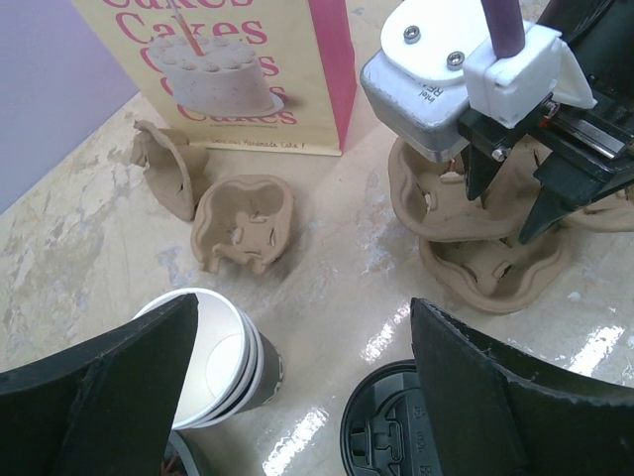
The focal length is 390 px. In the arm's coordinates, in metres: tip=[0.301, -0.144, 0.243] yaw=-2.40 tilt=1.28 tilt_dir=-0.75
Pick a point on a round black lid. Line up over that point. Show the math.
Round black lid: pixel (386, 436)
Going straight down, the gripper lands at: (369, 370)
Offset right in the picture ~ 0.021 m
Offset up in the picture ~ -0.050 m
Picture right, in the arm's axes = (cos(yaw), sin(yaw)) = (cos(-2.40), sin(-2.40)) = (-0.737, -0.675)
Picture up, in the arm's axes = (-sin(yaw), cos(yaw)) = (0.675, -0.737)
Move = offset right * picture right + offset up * picture up = 0.021 * (-0.737, -0.675) + (-0.050) * (0.675, -0.737) = (-0.049, 0.023) m
Target = tip + move = (0.301, -0.144) + (-0.049, 0.023) = (0.252, -0.121) m
Length of the move = sqrt((-0.049)**2 + 0.023**2) = 0.054 m
Lined up already (within 0.02 m)? 0.054 >= 0.02, so no
